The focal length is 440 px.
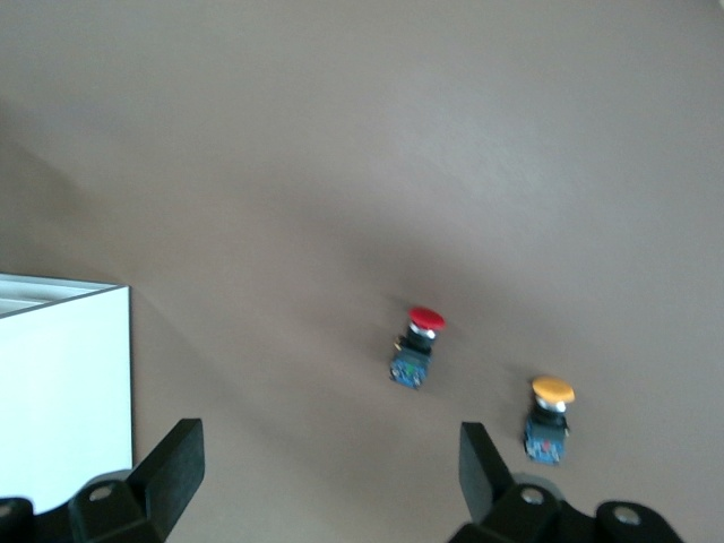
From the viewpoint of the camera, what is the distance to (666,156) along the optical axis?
395 mm

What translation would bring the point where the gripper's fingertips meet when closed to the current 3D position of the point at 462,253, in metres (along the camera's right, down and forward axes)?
(0.110, -0.079, 0.281)

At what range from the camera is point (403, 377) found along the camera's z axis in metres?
0.454

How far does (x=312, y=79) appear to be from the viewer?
446 mm

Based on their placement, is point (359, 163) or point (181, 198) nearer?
point (359, 163)

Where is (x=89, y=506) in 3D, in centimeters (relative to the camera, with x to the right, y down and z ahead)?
(-6.4, 5.4, 10.1)

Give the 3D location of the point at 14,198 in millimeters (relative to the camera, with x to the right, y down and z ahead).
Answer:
(-437, -93, 540)

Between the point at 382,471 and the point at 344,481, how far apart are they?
0.050 meters

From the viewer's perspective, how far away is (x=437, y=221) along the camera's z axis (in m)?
0.444

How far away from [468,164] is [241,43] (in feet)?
0.879

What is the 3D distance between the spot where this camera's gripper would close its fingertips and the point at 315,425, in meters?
0.369

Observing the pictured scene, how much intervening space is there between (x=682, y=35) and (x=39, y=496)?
2.418ft

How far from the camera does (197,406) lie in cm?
53.8

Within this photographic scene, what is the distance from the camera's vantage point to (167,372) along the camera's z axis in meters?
0.538

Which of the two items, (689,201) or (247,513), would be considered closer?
(689,201)

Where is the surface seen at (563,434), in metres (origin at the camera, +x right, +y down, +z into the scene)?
(0.197, 0.160, 0.430)

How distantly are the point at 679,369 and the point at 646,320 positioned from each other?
0.058 metres

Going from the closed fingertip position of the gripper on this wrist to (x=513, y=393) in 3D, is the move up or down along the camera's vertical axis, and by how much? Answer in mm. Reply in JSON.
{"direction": "down", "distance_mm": 66}

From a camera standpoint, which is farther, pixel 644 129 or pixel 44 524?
pixel 644 129

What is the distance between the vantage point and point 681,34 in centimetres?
37.8

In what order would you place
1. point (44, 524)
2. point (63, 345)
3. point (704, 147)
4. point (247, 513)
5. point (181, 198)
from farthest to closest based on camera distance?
point (247, 513)
point (181, 198)
point (63, 345)
point (704, 147)
point (44, 524)

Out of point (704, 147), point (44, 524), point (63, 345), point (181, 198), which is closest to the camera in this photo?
point (44, 524)

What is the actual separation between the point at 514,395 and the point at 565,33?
0.354 metres

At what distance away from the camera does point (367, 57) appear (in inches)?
17.00

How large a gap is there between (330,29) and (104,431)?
0.516 metres

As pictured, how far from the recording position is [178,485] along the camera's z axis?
129mm

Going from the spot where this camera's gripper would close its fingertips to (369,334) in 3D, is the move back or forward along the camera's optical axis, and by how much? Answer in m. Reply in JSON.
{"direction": "forward", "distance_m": 0.315}
